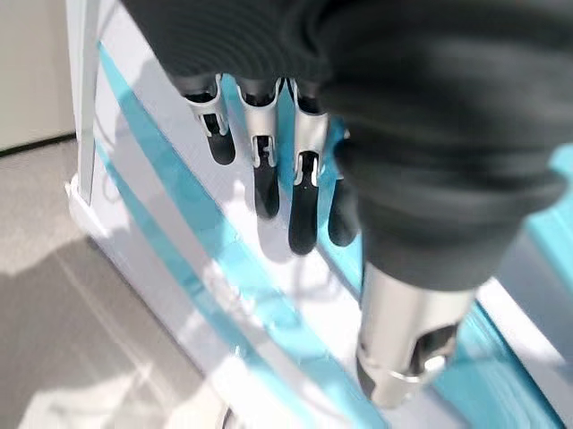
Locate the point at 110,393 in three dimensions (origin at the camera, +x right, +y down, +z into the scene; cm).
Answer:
(-31.4, 30.3, 50.4)

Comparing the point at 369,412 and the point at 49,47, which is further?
the point at 49,47

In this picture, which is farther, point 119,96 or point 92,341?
point 92,341

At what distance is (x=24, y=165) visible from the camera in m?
0.53

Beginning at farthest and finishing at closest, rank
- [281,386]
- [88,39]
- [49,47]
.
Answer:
[49,47] → [281,386] → [88,39]

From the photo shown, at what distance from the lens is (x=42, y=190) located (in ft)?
1.77

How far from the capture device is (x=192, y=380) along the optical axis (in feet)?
1.91

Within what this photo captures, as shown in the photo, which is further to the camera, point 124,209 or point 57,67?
point 57,67

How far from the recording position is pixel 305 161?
0.12m

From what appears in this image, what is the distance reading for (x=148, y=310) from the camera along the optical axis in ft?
1.89

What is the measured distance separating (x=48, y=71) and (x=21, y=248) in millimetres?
324

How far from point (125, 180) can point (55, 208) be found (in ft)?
1.20

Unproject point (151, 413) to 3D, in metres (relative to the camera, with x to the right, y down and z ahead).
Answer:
(-0.250, 0.356, 0.529)

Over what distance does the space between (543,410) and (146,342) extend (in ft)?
1.98

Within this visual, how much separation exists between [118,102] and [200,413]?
60.0 cm

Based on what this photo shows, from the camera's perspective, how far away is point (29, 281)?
1.608ft

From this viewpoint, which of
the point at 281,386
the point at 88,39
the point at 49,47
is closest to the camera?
the point at 88,39

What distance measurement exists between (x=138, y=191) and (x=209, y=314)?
15.7 centimetres

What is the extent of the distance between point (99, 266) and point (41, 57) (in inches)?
14.80

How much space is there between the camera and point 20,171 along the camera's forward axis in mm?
529

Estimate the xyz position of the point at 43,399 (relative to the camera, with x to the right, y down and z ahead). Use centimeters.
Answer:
(-39.6, 28.5, 45.3)

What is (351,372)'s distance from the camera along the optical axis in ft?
0.70

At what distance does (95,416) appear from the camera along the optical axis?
1.581 feet
